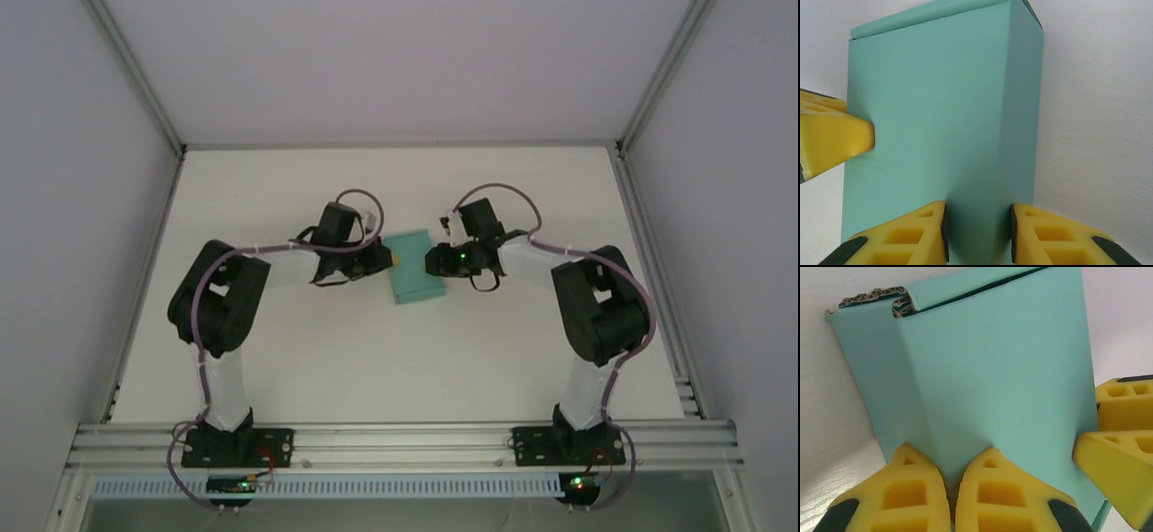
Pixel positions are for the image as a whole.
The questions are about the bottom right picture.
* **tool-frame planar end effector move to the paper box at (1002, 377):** 1.6 centimeters right; 3.0 centimeters up
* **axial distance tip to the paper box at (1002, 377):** 0.8 centimeters
